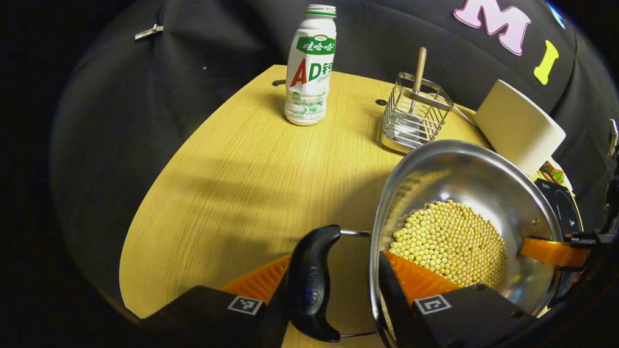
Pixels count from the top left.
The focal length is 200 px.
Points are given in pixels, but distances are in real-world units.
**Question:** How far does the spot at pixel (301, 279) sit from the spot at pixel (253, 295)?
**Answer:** about 1.2 inches

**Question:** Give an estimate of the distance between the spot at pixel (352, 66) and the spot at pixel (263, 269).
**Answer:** about 24.3 inches

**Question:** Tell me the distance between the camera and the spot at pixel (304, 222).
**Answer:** about 6.9 inches

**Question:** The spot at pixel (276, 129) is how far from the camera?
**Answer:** about 10.4 inches

